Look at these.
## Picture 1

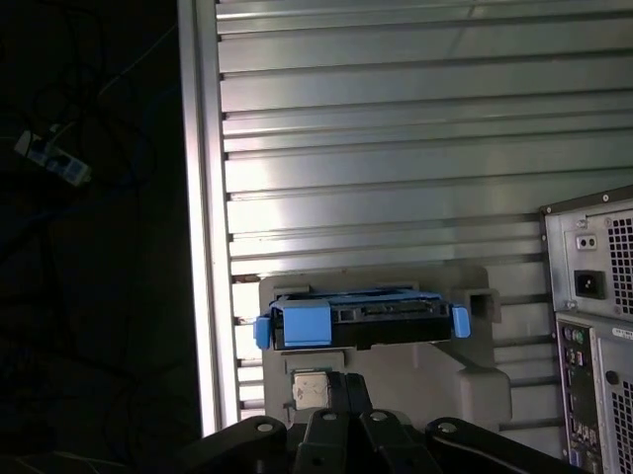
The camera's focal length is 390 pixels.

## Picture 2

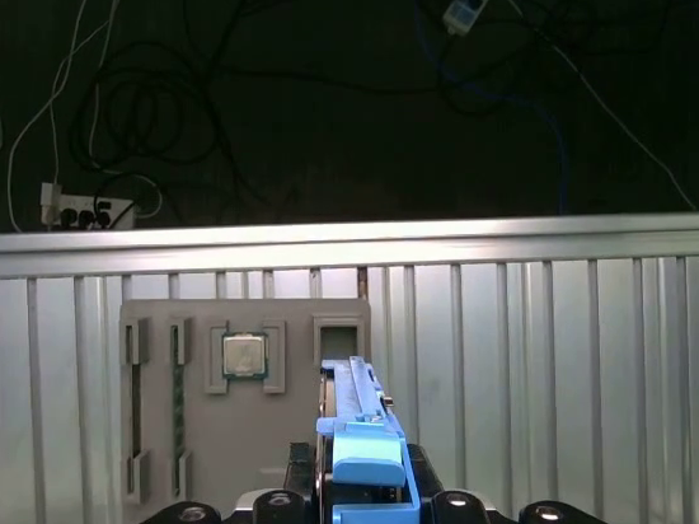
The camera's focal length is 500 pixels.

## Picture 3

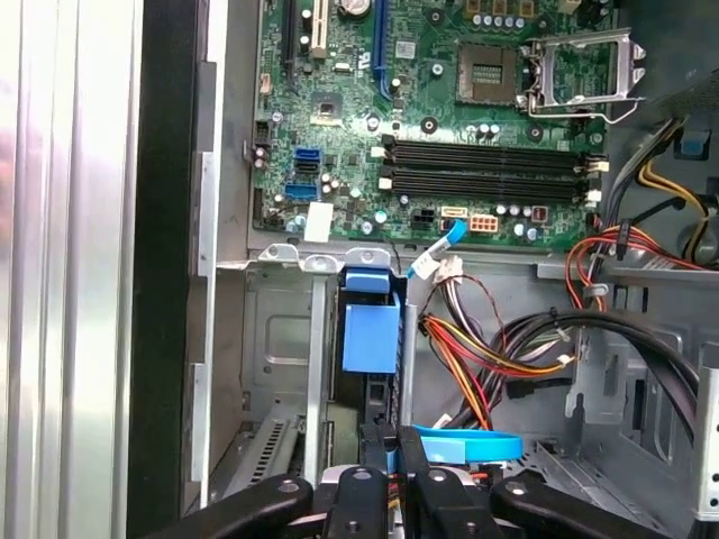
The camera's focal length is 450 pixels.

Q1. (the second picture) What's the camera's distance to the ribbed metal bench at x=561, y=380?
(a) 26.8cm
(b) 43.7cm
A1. b

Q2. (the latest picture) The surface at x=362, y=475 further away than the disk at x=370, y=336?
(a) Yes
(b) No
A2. b

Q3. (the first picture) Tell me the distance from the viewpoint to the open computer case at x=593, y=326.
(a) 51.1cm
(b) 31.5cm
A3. b

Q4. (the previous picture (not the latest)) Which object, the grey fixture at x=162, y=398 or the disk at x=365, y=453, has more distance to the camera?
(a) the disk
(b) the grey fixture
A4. b

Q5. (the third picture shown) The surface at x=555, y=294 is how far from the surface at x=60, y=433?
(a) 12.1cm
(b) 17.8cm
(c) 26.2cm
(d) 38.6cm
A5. d

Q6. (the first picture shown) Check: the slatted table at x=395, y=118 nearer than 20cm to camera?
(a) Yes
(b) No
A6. b

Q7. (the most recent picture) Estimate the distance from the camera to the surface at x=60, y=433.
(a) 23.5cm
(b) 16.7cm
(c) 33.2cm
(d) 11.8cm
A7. c

